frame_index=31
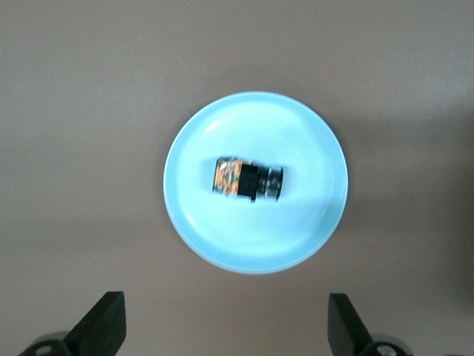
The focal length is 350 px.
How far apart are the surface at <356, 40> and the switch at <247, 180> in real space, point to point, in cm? Around 17.5 cm.
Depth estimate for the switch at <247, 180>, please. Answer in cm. The switch at <247, 180> sits about 33.3 cm away.
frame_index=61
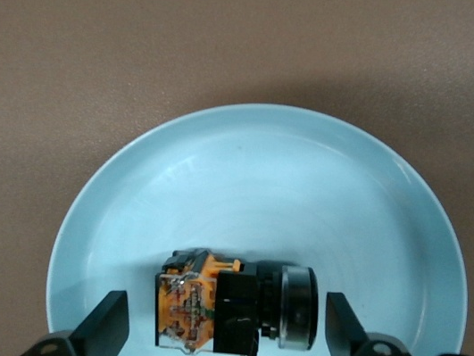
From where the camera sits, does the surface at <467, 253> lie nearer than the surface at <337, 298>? No.
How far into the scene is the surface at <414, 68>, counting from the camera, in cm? I'd estimate 15.2 cm.
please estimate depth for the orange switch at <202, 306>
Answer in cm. 13.8 cm from the camera.
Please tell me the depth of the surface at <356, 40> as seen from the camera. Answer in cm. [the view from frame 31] Looks like 33.8 cm.
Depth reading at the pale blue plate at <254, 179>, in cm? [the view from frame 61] I'd estimate 15.4 cm.
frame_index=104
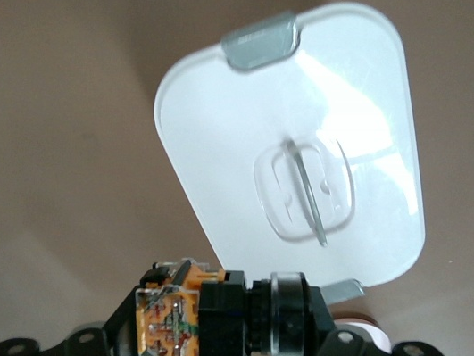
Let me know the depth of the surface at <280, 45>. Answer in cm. Approximately 29.0 cm.
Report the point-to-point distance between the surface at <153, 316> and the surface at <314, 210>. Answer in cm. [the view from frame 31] Estimated: 22.2 cm.
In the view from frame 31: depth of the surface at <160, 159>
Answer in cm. I'd estimate 36.8 cm.
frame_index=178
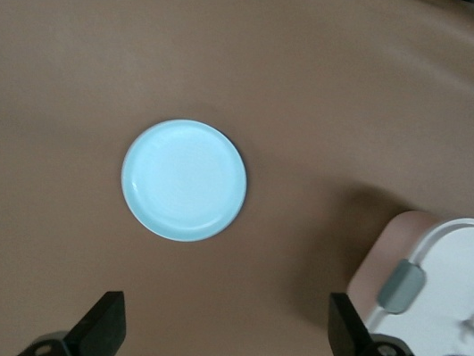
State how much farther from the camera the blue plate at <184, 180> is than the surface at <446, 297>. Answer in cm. 12.8 cm farther.
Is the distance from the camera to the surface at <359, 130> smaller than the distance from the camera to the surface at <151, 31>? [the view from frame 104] Yes.
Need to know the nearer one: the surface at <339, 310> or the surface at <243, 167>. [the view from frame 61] That's the surface at <339, 310>.
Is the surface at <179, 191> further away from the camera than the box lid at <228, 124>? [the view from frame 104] Yes.
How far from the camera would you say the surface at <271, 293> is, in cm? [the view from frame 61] 14.2 cm, roughly.
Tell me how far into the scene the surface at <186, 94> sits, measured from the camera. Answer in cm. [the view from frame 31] Around 35.4 cm.
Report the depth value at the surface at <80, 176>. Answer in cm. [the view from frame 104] Estimated at 52.0 cm.
